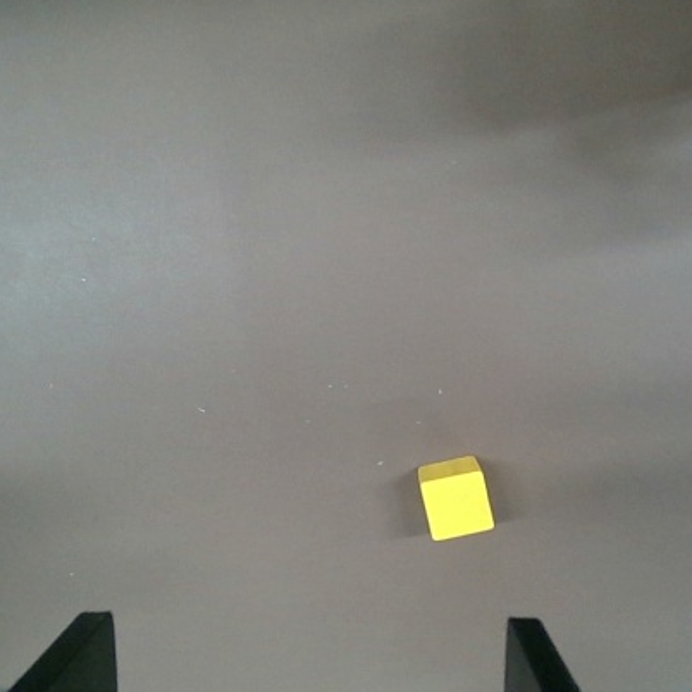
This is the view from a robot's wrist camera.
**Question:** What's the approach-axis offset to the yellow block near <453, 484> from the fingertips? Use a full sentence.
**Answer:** In the gripper's forward direction, the gap from the tips to the yellow block near <453, 484> measures 34.7 cm.

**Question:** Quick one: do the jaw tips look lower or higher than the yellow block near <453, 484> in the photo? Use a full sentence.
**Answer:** In the photo, the jaw tips appear lower than the yellow block near <453, 484>.

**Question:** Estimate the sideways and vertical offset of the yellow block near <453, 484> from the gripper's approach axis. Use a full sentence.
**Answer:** To line the gripper up with the yellow block near <453, 484> in its own frame, it should move 8.6 cm right and 5.3 cm down.

